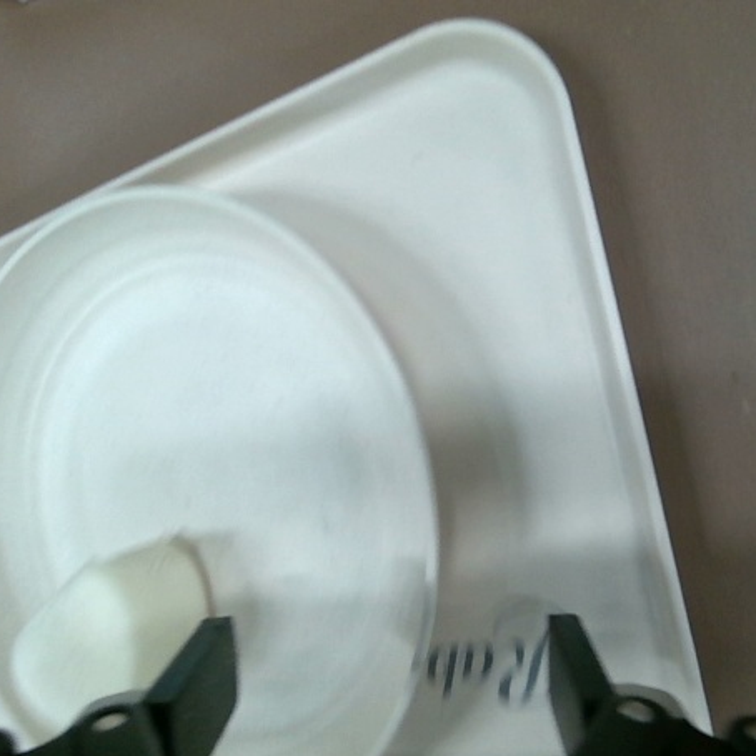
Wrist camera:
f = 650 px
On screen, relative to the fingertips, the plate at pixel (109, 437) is higher.
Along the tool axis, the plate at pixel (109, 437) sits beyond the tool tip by 7.0 cm.
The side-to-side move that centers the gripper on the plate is 10.4 cm to the left.
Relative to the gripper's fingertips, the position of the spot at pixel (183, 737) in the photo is lower.
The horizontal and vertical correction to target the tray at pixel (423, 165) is 0.8 cm to the right and 12.1 cm up.
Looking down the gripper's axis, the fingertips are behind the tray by 2.2 cm.
